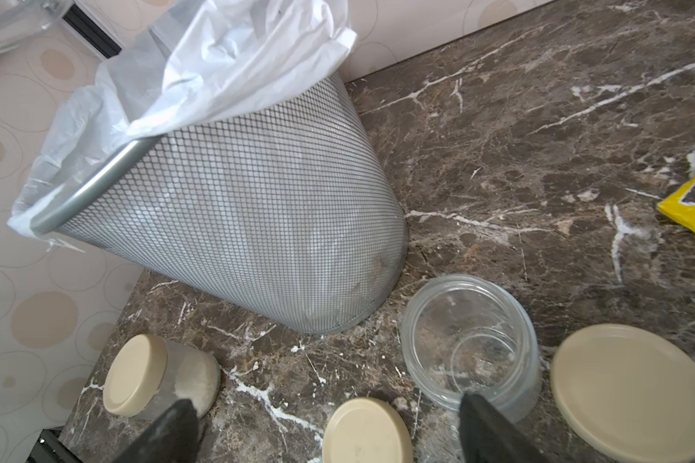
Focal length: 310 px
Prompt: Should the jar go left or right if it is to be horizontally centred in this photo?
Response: Right.

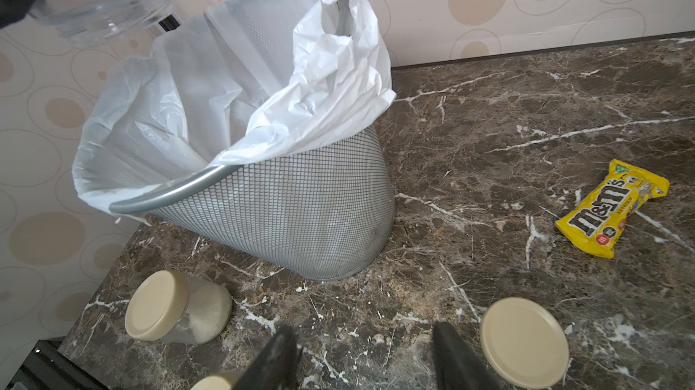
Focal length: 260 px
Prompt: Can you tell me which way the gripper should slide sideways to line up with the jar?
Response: Left.

